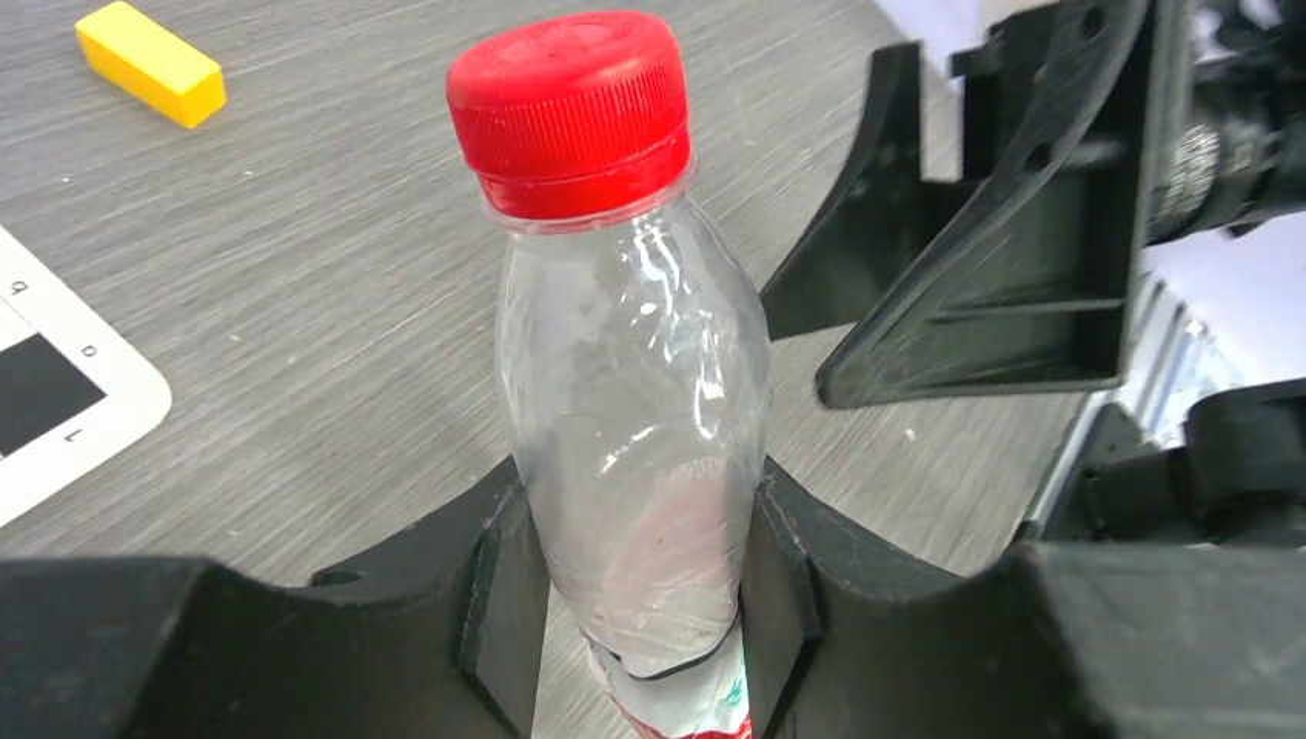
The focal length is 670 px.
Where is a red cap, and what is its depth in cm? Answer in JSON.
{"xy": [572, 108], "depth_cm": 7.8}
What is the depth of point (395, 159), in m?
0.357
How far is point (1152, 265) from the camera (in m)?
0.657
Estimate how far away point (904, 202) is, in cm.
25.2
